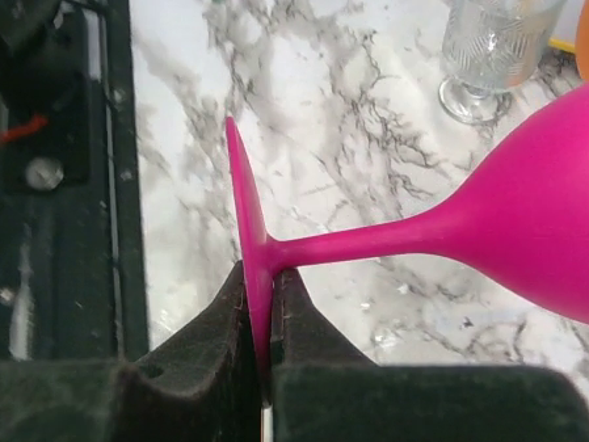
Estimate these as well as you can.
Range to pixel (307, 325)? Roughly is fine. The depth is 10 centimeters.
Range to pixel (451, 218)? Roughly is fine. The depth is 13 centimeters.
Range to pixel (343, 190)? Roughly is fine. The depth is 39 centimeters.
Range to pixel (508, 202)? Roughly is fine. The depth is 13 centimeters.
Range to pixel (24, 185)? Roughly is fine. The depth is 41 centimeters.
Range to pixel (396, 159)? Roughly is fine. The depth is 40 centimeters.
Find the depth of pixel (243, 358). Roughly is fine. About 8 centimeters.
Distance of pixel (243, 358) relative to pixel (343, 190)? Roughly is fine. My estimate is 32 centimeters.
